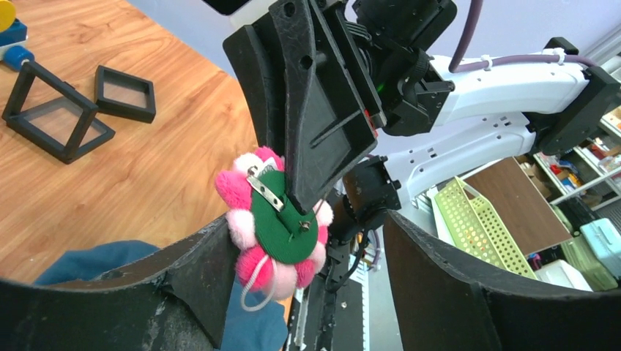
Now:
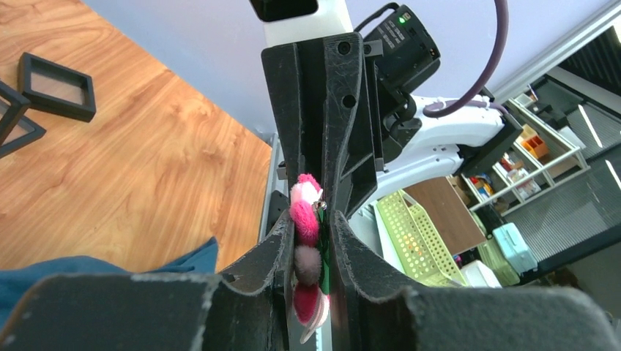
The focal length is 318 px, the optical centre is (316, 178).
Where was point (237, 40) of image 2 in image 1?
hidden
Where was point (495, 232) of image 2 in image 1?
[583, 228]
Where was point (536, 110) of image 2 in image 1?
out of view
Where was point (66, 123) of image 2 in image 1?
[132, 124]
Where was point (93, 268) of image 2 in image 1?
[142, 251]
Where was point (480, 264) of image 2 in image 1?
[565, 264]
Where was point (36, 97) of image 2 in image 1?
[107, 104]
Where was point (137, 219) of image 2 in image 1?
[191, 209]
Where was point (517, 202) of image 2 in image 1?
[613, 194]
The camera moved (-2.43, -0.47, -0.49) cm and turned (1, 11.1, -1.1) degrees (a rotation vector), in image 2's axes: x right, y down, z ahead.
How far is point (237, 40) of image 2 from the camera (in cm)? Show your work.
In image 1: hidden, so can't triangulate
Depth by eye ~ 63.0 cm
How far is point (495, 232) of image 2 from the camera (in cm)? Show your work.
In image 1: (583, 228)
Lens distortion: small
Without the rotation = (583, 228) rotated by (-1, -11.1, 1.1) degrees = (491, 231)
Parallax in x = 491 - 495 = -4 px, too small to triangulate
Depth by eye ~ 380.3 cm
